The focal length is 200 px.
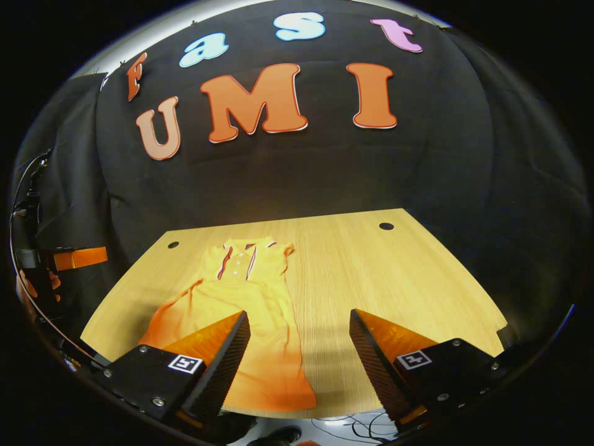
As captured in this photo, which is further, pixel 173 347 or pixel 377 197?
pixel 377 197

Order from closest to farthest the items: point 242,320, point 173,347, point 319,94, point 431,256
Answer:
point 173,347 < point 242,320 < point 431,256 < point 319,94

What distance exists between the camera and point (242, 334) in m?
0.119

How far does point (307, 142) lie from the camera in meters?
0.649

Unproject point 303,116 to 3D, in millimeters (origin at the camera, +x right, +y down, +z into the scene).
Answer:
(24, -413, 591)

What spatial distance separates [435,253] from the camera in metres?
0.458

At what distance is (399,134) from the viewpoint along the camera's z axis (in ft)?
1.973

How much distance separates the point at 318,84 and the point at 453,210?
84.2 cm

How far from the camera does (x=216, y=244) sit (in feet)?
2.282

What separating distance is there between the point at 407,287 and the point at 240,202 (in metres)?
0.695

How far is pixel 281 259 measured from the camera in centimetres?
56.3

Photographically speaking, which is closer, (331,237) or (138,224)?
(331,237)

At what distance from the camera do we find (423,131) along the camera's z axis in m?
0.574

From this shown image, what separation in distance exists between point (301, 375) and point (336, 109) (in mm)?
798

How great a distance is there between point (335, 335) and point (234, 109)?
78.8 centimetres

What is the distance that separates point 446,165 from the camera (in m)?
0.635

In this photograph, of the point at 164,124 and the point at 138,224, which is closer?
the point at 164,124

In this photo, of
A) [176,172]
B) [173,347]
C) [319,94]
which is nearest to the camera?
[173,347]

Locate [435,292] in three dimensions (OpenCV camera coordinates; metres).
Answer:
(0.303, 0.169, 0.331)

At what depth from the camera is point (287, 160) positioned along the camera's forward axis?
0.693m

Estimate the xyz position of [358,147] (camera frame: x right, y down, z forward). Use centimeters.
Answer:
(22.3, -31.2, 64.9)

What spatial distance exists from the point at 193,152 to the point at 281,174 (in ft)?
1.232

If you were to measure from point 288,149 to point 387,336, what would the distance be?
69.2cm
